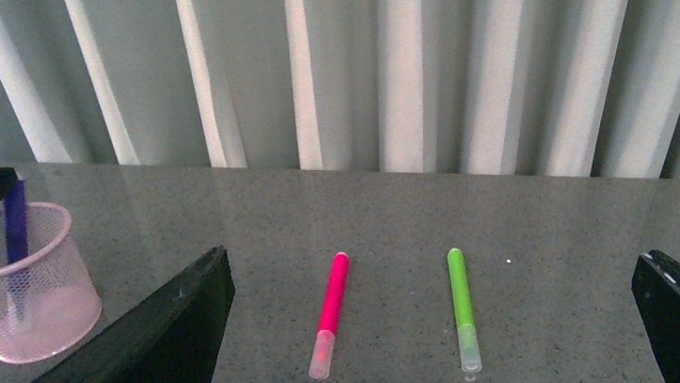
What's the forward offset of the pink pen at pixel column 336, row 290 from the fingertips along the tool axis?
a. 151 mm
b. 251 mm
b.
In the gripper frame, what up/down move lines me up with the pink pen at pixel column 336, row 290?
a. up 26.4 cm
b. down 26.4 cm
b.
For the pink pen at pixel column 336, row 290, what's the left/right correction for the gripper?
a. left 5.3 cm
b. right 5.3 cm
a.
